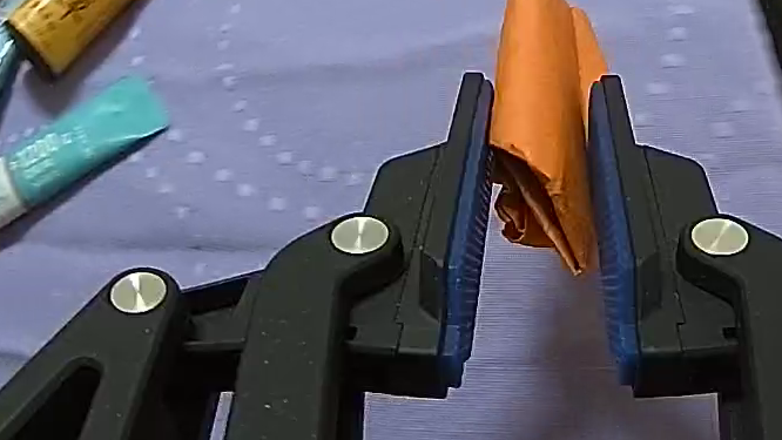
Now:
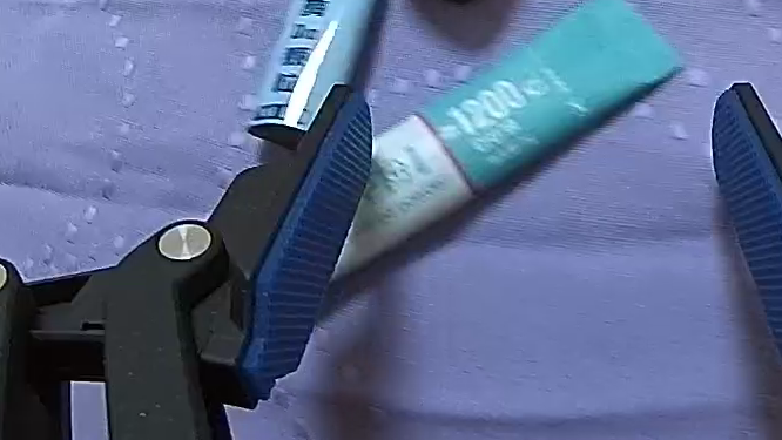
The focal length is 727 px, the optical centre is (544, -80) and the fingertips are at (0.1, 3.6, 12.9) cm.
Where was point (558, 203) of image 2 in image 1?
[73, 218]
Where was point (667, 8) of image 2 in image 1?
[172, 85]
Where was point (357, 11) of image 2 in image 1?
out of view
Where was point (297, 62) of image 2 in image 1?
out of view
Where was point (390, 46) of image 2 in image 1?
[11, 112]
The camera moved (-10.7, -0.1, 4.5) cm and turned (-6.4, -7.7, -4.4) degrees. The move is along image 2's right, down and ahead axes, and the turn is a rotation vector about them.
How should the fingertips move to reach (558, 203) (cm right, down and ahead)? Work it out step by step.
In image 1: (73, 218)
Lens distortion: too large to triangulate
Depth by eye ~ 12.5 cm
Right of the camera ~ 0.3 cm
Down from the camera ~ 5.1 cm
Offset = (right, down, depth) - fingertips = (0.3, 5.1, 12.5) - (0.1, 3.6, 12.9) = (0.2, 1.5, -0.4) cm
Between the fingers? maybe
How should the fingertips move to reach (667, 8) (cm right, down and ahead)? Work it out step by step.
In image 1: (172, 85)
Lens distortion: too large to triangulate
Depth by eye ~ 15.0 cm
Right of the camera = (x - centre x) * depth / focal length = (667 - 544) * 15.0 / 727 = 2.5 cm
Down from the camera = (y - centre y) * depth / focal length = (8 - (-80)) * 15.0 / 727 = 1.8 cm
Offset = (right, down, depth) - fingertips = (2.5, 1.8, 15.0) - (0.1, 3.6, 12.9) = (2.4, -1.8, 2.1) cm
Between the fingers? no
